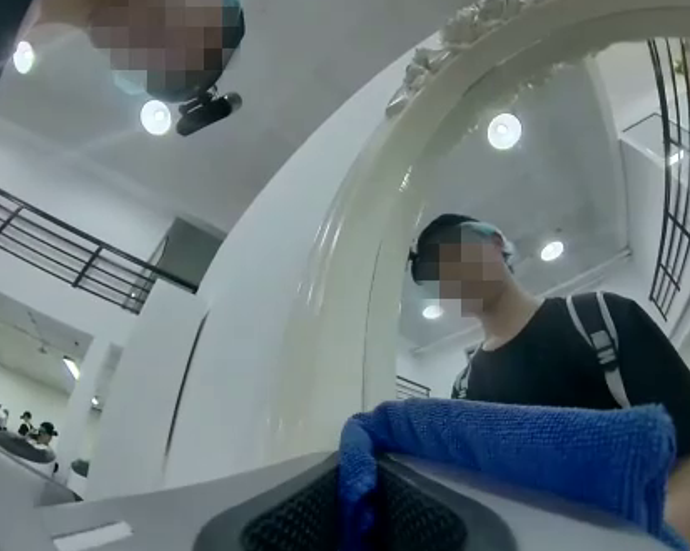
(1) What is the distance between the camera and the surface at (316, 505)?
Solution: About 6.8 centimeters from the camera.
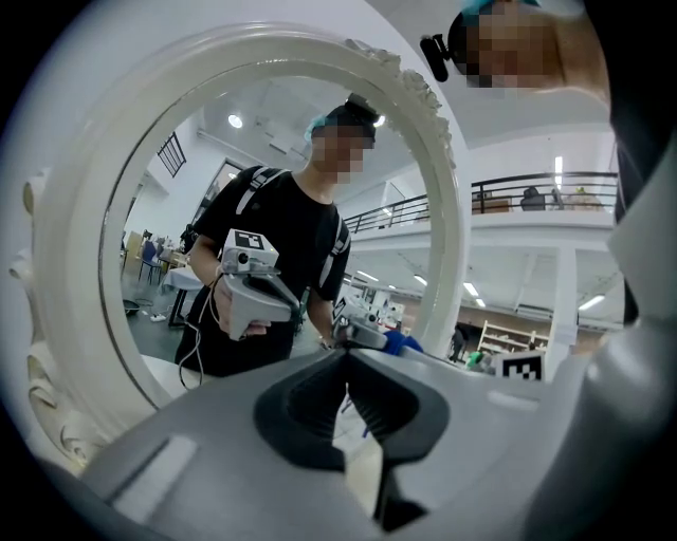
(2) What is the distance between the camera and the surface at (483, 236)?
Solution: About 193.8 centimeters from the camera.
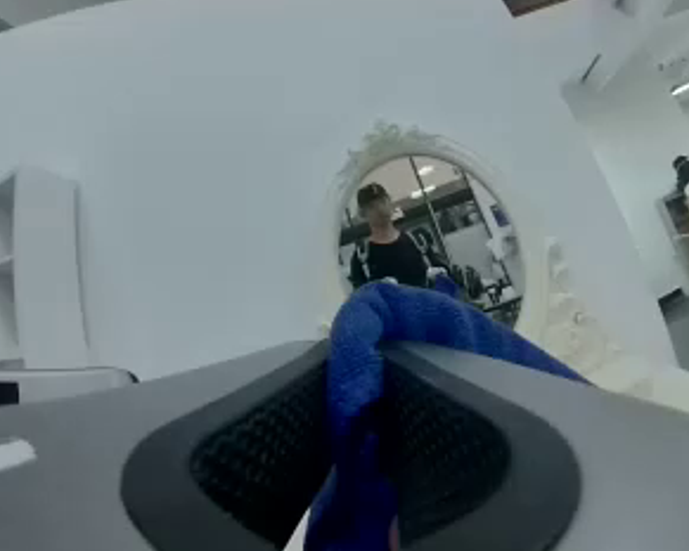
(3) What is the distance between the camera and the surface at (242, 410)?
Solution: About 7.6 centimeters from the camera.
